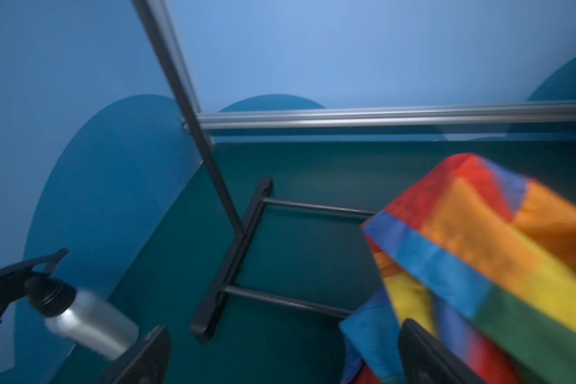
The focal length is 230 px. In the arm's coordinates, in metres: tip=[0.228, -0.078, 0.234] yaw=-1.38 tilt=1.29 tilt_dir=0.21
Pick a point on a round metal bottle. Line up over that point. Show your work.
Round metal bottle: pixel (89, 318)
Spot straight below the gripper: below the image
Offset right in the image ≈ -0.228 m
Offset up in the image ≈ 0.066 m
Image right, in the arm's axes = (cos(yaw), sin(yaw)) = (cos(-1.38), sin(-1.38)) = (0.190, -0.982)
Image up, in the arm's axes = (-sin(yaw), cos(yaw)) = (0.982, 0.190)
Move = offset right × image right + offset up × image up = -0.228 × (0.190, -0.982) + 0.066 × (0.982, 0.190) = (0.021, 0.236) m
Target = tip + move = (0.228, -0.078) + (0.021, 0.236) = (0.249, 0.158) m
Length of the move = √(0.021² + 0.236²) = 0.237 m
Lined up before moving (within 0.02 m)? 0.237 ≥ 0.02, so no
